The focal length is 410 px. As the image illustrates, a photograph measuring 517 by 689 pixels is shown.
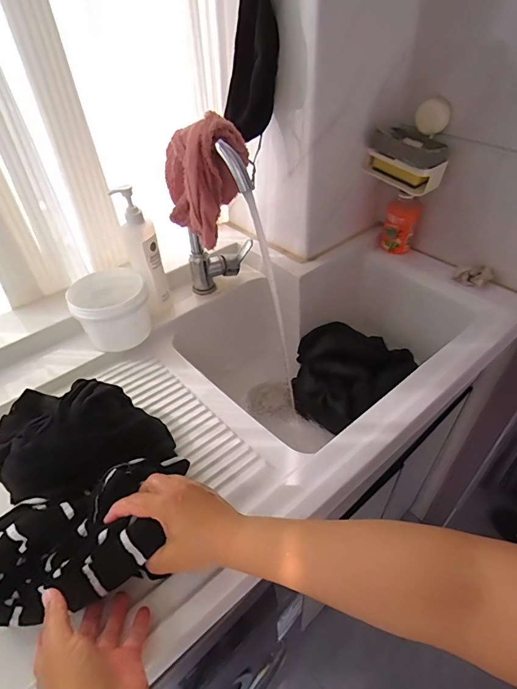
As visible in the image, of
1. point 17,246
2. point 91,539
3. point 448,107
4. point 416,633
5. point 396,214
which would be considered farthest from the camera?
point 396,214

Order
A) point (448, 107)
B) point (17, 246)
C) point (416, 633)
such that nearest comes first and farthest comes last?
point (416, 633) → point (448, 107) → point (17, 246)

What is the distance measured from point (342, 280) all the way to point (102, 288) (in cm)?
47.6

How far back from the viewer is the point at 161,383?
0.670m

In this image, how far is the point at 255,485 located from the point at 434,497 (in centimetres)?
109.9

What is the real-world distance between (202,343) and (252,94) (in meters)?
0.449

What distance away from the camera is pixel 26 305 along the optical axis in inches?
30.21

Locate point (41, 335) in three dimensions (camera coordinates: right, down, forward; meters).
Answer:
(-0.396, -0.016, 0.749)

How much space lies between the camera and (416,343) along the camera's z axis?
2.809ft

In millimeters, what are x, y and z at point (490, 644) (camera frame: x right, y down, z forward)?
(166, 215, 293)

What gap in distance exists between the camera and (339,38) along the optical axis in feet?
2.542

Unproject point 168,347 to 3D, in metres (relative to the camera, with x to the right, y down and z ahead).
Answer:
(-0.167, 0.005, 0.760)

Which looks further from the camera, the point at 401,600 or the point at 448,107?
the point at 448,107

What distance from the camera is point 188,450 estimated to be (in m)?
0.559

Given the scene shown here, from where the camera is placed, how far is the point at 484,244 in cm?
81.3

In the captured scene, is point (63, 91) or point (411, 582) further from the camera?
point (63, 91)

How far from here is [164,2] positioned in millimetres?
695

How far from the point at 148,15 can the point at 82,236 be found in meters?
0.405

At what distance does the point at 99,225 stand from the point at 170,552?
0.624 m

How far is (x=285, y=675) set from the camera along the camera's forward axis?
1088 mm

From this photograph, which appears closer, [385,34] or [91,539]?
[91,539]

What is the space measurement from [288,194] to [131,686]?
29.56 inches

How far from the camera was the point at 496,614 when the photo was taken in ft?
0.970
